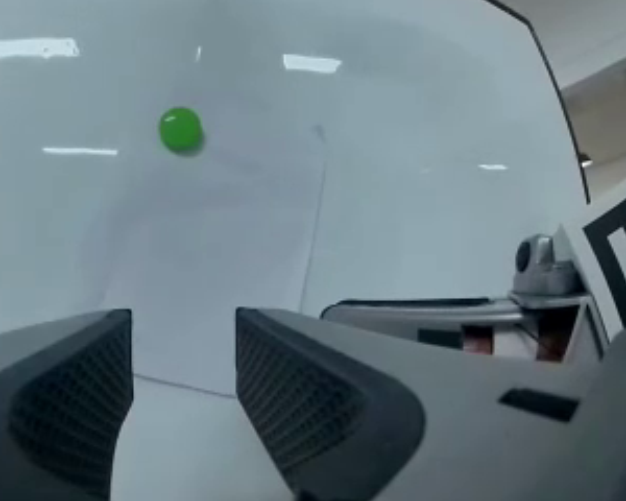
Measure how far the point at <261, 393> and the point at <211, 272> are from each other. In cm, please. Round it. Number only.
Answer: 11
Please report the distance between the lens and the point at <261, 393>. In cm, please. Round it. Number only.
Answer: 11
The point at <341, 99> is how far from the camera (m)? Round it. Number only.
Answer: 0.26
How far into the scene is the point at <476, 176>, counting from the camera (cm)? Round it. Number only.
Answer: 35
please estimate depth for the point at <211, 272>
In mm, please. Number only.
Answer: 199
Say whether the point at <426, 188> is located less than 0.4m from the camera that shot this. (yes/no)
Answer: Yes.
